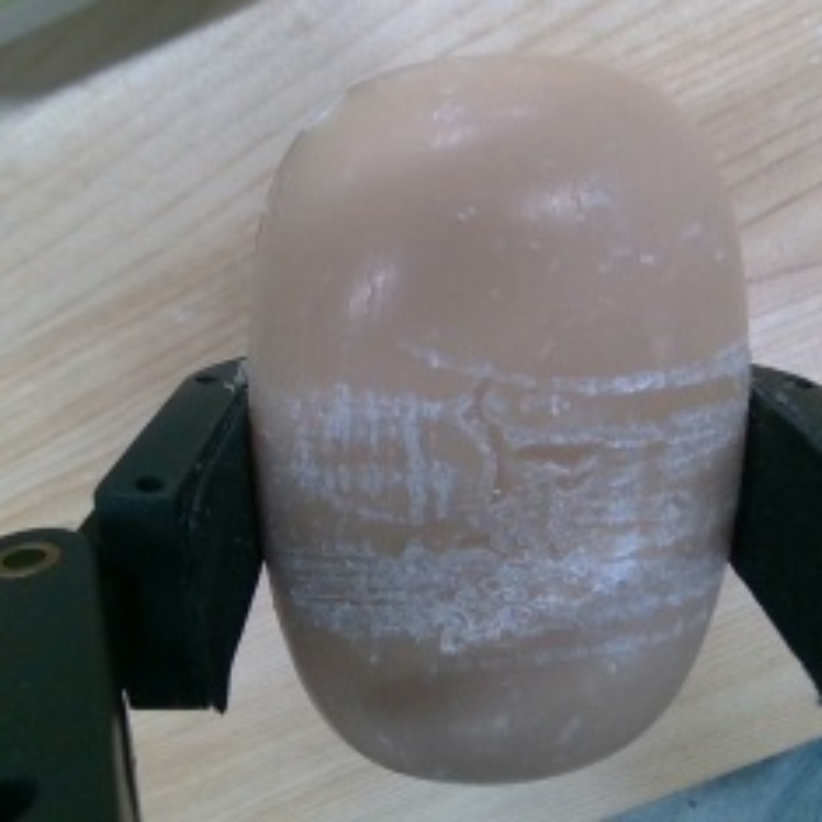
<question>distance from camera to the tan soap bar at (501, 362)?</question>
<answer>0.06 metres</answer>
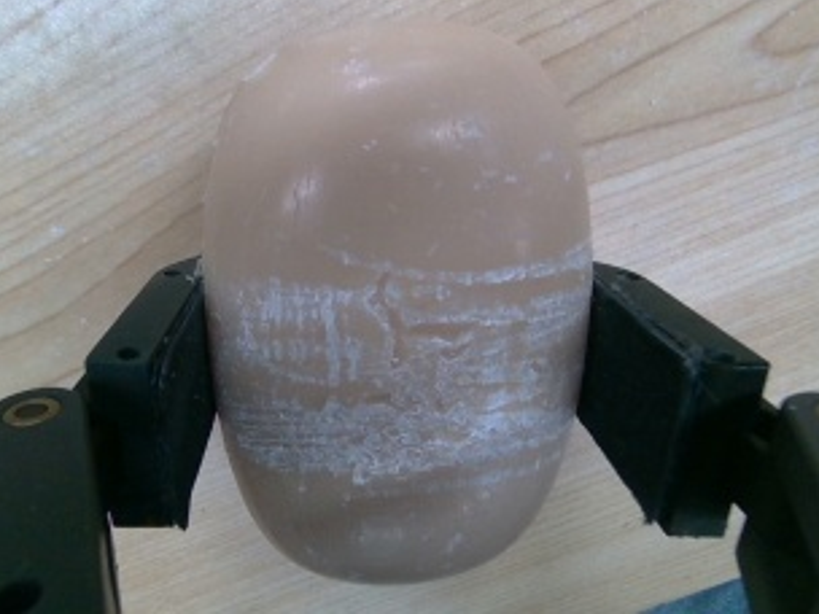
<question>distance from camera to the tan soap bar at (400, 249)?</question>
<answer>0.06 metres</answer>
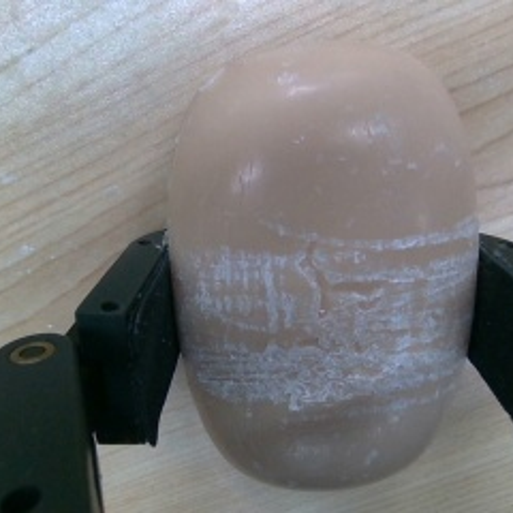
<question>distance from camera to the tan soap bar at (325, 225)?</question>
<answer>0.06 metres</answer>
